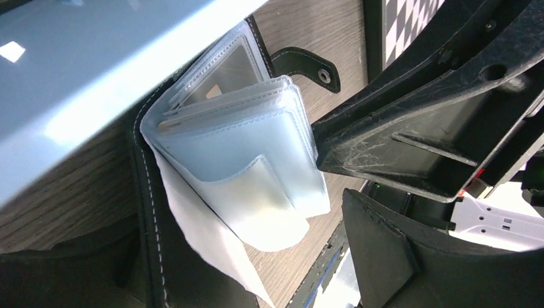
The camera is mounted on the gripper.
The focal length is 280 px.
What is the true 3D distance from the surface at 517,14 to the surface at 470,202? Round it.
It's about 0.39 m.

So how much further back is the surface at 470,202 than the surface at 517,14, then? Round it.
0.31 m, approximately.

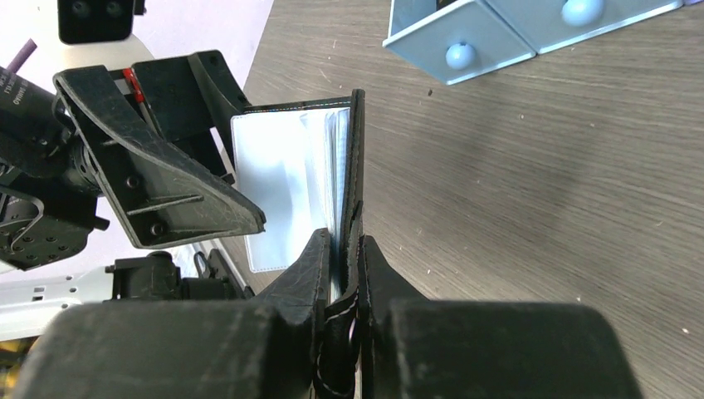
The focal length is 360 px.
What is the true 3D distance from the surface at 598,219 to the surface at 503,227? Round it.
It's about 0.06 m.

So how much further back is the surface at 474,210 than the surface at 666,204, then? Round it.
0.08 m, approximately.

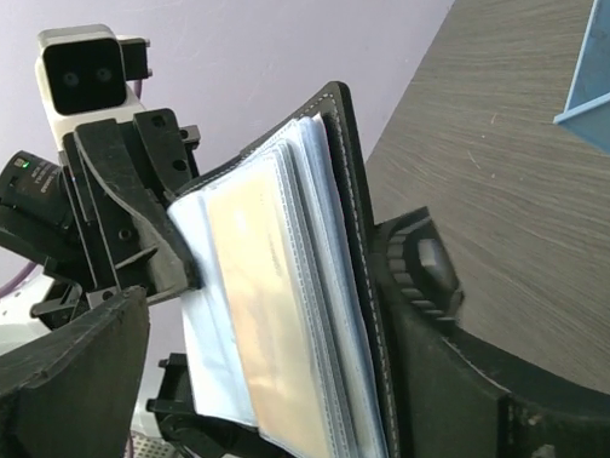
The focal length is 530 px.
What is the true 3D distance from the surface at 587,241 to the surface at 576,282? Round it.
It's about 0.03 m.

So how much further back is the surface at 576,282 than the surface at 308,177, then? Round it.
0.17 m, approximately.

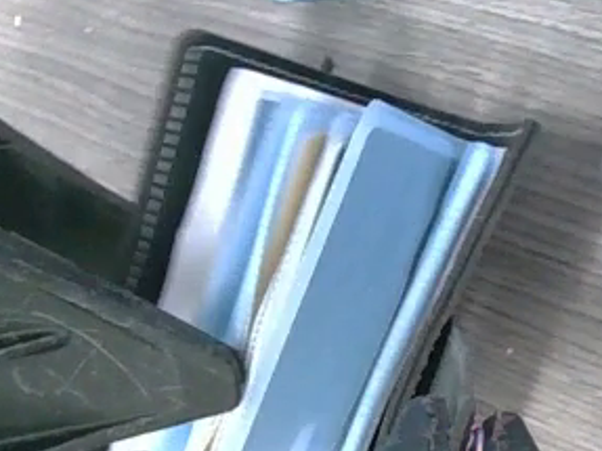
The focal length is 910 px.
What is the true 3D distance from the surface at 74,252 to the surface at 259,393? Round it.
It's about 0.07 m.

So how much further back is the surface at 559,225 than the surface at 93,410, then? Round it.
0.03 m, approximately.

